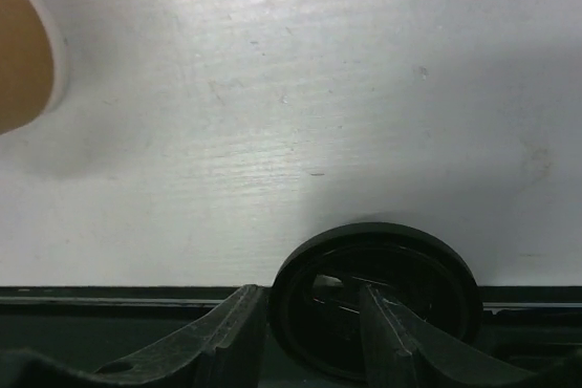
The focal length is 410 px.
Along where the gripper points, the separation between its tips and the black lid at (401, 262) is 1.2 centimetres.
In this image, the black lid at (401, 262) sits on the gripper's right.
